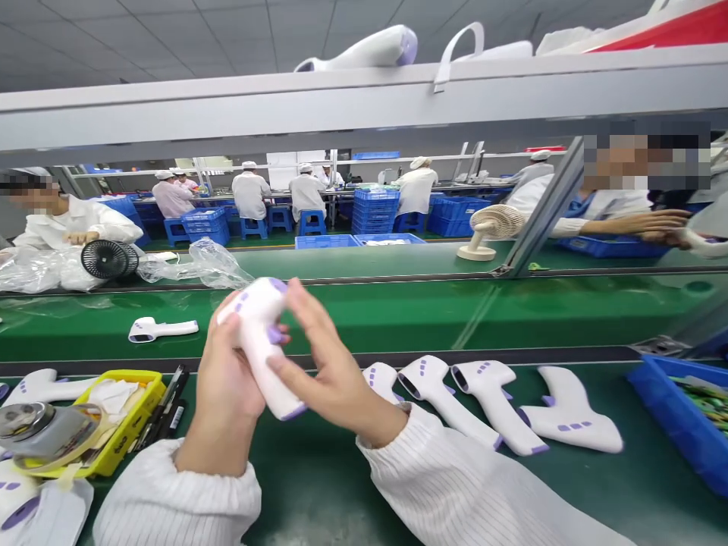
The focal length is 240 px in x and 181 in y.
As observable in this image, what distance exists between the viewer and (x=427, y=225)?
14.105 feet

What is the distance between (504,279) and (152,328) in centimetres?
100.8

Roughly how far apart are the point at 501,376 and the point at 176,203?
3.959m

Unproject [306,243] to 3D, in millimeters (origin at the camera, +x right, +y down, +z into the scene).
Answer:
(-413, -286, 1695)

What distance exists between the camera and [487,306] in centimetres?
98.1

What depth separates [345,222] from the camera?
4.553m

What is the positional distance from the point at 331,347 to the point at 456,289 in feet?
3.240

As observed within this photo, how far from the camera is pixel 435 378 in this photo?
0.407m

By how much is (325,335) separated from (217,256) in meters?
0.595

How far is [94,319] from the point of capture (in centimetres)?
107.5

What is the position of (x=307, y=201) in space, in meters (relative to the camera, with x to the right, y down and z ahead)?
(-0.782, -1.351, 3.282)

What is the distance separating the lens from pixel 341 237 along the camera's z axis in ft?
6.121

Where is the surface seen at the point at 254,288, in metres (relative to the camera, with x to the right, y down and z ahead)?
(-0.097, 0.019, 0.195)

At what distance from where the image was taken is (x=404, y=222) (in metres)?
4.154

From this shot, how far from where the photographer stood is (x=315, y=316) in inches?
7.45

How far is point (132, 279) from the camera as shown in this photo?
2.069 feet
